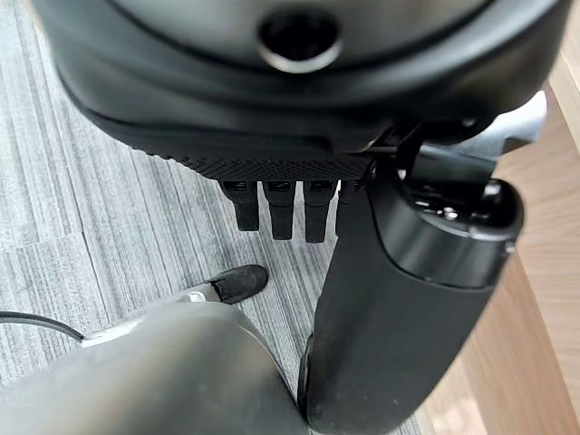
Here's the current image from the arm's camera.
| further back: the point at (292, 279) or the point at (473, 282) | The point at (292, 279). |
| range to the point at (94, 29) | 4.2 cm. |
| camera-to-point at (252, 401) distance | 8.1 cm. |
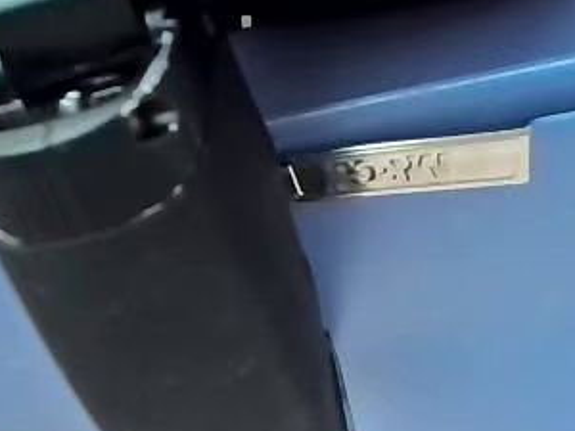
| range to the point at (85, 284) | 6.4 cm. |
| camera-to-point at (474, 317) distance | 10.1 cm. |
